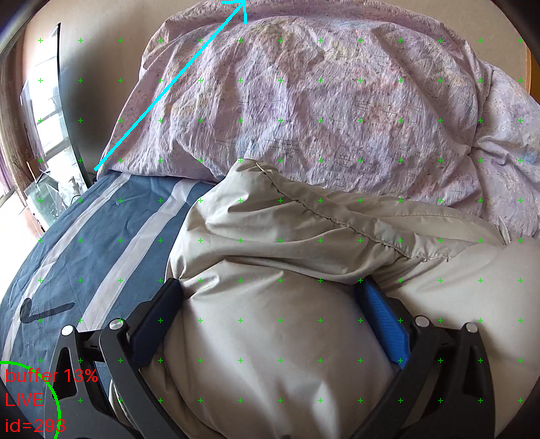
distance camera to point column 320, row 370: 6.4 cm
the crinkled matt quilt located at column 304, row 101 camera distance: 17.2 cm
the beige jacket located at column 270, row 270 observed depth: 9.6 cm
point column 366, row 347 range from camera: 7.5 cm
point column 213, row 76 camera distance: 18.7 cm
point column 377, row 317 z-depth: 8.3 cm
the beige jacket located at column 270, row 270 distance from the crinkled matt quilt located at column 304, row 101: 15.7 cm
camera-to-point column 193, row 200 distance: 23.2 cm
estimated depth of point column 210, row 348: 7.9 cm
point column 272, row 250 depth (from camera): 9.6 cm
